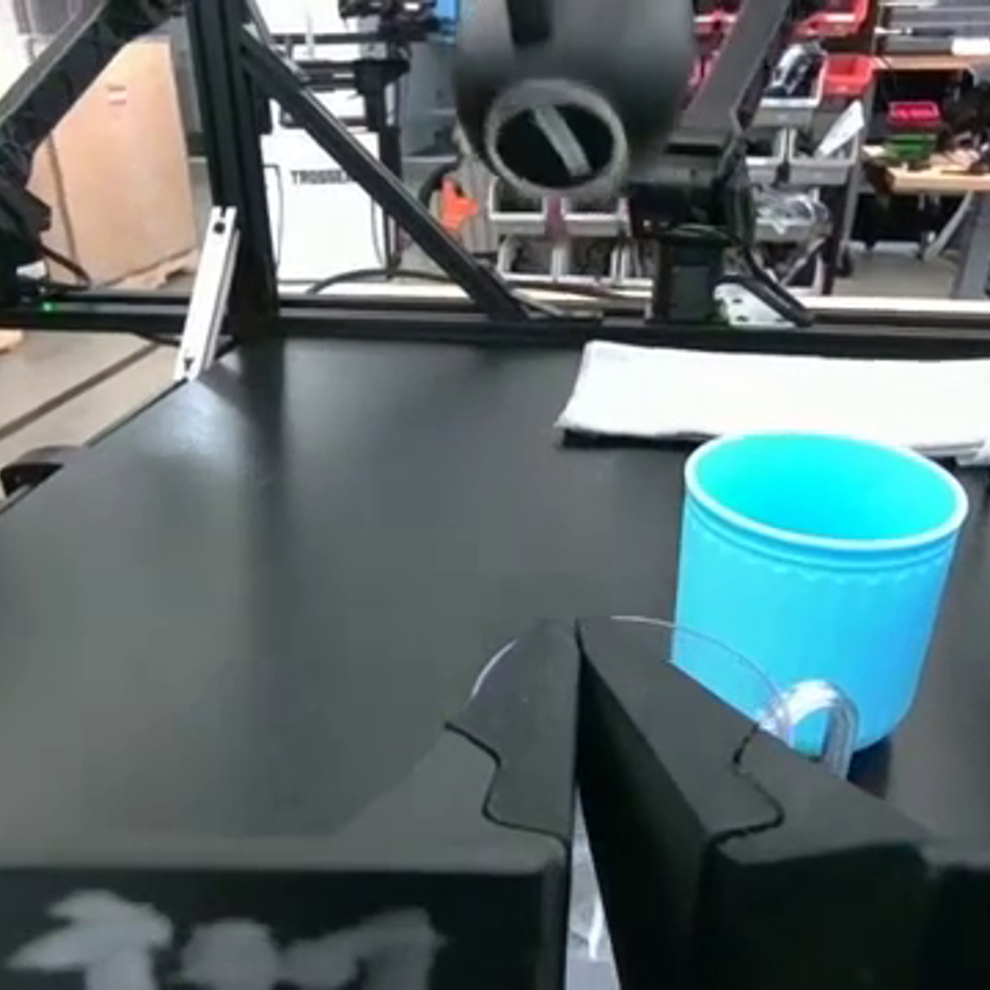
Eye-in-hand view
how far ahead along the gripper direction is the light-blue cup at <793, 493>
The remaining forward travel before the fingers are even with the light-blue cup at <793, 493> is 212 millimeters.
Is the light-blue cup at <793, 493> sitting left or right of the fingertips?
The lateral correction needed for the light-blue cup at <793, 493> is to the right.
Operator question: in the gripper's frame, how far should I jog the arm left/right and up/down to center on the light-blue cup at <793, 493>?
To line the gripper up with the light-blue cup at <793, 493> in its own frame, it should move 104 millimeters right and 57 millimeters down.
